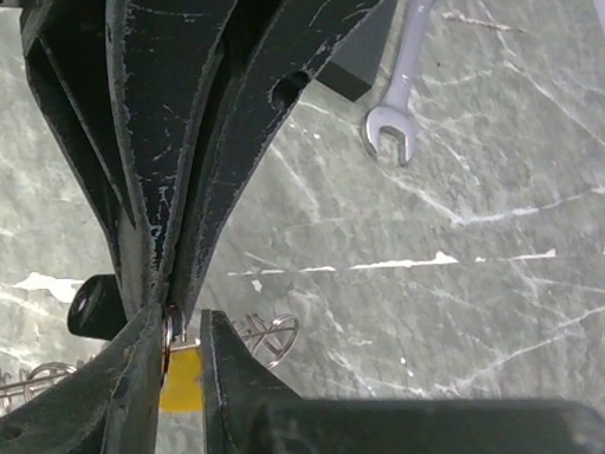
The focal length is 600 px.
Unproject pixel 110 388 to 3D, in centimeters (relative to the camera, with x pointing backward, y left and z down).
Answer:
(-8.9, 3.0, 2.5)

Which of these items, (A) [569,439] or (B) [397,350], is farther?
(B) [397,350]

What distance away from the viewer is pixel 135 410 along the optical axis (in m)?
0.092

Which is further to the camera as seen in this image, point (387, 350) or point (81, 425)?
point (387, 350)

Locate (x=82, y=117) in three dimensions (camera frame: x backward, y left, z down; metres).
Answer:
(-0.133, 0.051, -0.025)

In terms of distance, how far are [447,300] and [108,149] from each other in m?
0.379

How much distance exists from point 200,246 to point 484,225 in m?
0.416

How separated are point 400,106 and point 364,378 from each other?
0.718ft

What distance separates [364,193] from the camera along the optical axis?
0.466 metres

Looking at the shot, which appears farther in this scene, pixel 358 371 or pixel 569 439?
pixel 358 371

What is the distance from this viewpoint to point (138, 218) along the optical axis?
0.419 ft

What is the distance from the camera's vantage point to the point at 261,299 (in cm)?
39.6

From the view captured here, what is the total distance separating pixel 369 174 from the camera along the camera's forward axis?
0.474 m

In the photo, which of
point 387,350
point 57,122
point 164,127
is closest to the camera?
point 164,127

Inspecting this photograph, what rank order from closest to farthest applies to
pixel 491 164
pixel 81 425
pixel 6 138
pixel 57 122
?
pixel 81 425 → pixel 57 122 → pixel 6 138 → pixel 491 164

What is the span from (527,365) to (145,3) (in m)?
0.477

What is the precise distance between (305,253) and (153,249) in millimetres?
292

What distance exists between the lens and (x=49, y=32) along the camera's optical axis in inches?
5.00

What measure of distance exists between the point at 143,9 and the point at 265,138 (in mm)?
44

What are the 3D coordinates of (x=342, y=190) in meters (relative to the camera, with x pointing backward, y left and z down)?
(-0.455, -0.027, -0.026)

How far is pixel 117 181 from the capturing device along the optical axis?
13.7 centimetres

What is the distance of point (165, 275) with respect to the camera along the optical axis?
0.141 metres

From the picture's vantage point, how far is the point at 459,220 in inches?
19.96
